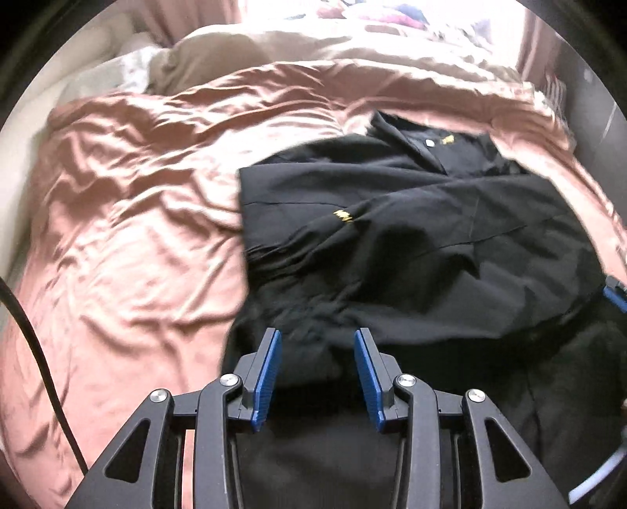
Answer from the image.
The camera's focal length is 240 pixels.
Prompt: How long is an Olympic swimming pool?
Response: 50 metres

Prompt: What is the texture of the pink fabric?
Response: It is shiny and wrinkled, like satin.

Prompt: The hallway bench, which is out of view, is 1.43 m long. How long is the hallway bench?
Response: 1.43 m

Prompt: Between pixel (330, 264) and pixel (155, 398), which is at greater depth?
Response: Pixel (330, 264)

Prompt: How much extra depth does the pink bedspread @ (137, 235) have over the black shirt @ (412, 243)?
Response: 2.8 in

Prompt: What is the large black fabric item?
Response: It looks like a black garment, such as a jacket or shirt.

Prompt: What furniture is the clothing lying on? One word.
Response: Bed

Prompt: Does pixel (169, 267) fall at a range of less than 20 in from the camera? Answer yes or no.
Response: Yes

